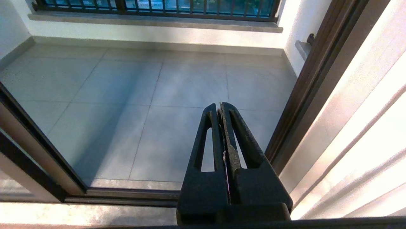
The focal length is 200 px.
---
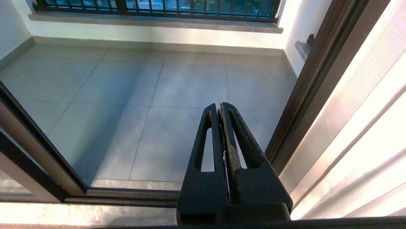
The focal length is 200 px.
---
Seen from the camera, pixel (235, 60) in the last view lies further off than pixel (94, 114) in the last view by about 53 cm.
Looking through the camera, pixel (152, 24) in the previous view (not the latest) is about 189 cm away.
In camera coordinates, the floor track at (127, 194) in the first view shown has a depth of 104 cm.
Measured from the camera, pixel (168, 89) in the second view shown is 164 cm away.
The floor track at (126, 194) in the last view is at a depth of 104 cm.
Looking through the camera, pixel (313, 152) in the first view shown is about 54 cm away.
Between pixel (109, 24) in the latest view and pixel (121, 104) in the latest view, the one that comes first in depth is pixel (121, 104) in the latest view.
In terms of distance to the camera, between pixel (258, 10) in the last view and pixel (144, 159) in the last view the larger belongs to pixel (258, 10) in the last view.
